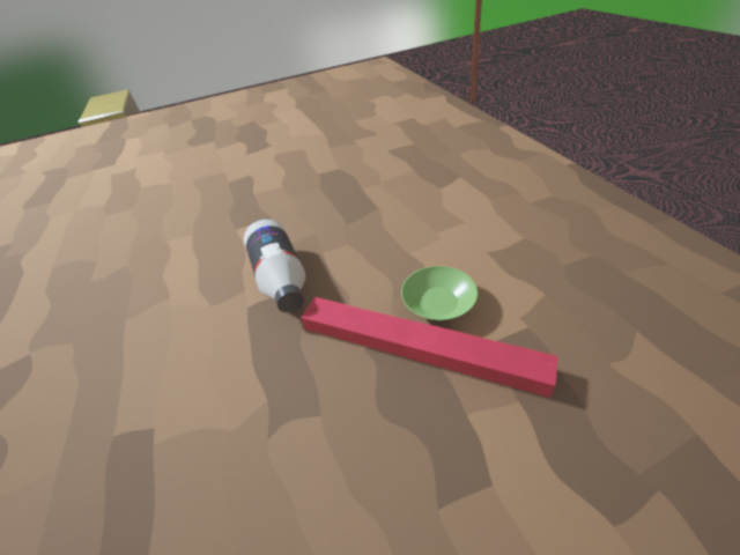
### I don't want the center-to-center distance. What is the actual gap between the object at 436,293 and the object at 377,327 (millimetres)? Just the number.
8

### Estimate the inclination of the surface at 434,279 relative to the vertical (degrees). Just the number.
53

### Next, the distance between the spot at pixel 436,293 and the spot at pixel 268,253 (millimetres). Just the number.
196

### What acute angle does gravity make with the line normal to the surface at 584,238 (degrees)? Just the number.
0

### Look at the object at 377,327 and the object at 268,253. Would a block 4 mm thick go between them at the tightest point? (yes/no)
Yes

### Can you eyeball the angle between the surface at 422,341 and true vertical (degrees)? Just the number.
90

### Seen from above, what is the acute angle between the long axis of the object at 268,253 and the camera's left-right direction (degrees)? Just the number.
67

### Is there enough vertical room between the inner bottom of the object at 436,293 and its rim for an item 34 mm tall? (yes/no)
No

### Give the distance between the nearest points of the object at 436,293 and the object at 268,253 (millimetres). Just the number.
107

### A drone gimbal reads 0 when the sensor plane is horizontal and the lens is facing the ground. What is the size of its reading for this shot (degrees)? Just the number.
47

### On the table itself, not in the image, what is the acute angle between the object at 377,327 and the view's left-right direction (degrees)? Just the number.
23

